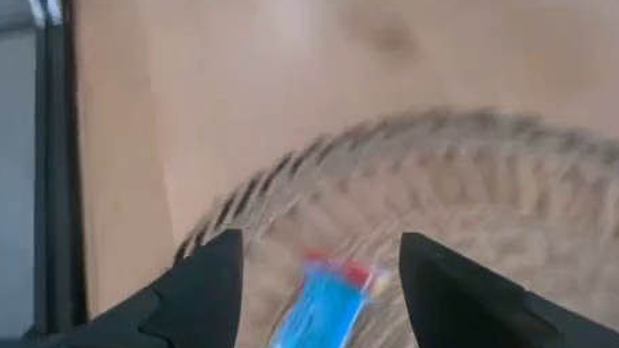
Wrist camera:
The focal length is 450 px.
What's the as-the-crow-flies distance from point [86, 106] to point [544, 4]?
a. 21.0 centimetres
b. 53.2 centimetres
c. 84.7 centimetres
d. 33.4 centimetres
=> d. 33.4 centimetres
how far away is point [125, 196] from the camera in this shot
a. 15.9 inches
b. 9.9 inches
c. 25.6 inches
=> b. 9.9 inches
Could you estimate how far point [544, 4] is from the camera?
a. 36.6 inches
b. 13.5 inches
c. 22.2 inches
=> b. 13.5 inches
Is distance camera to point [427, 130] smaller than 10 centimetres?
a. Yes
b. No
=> b. No
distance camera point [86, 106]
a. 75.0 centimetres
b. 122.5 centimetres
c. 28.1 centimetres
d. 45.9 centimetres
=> c. 28.1 centimetres
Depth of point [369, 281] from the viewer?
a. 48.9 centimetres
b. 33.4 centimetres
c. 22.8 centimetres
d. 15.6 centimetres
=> c. 22.8 centimetres
